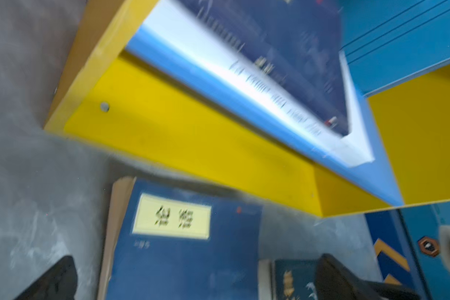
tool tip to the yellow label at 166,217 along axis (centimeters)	11.8
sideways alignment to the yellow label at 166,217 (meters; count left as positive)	0.028
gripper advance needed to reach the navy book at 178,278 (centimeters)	8.7
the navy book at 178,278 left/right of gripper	left
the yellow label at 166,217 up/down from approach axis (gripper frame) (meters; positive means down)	0.092
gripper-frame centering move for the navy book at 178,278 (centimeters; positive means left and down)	[1.6, 13.3]
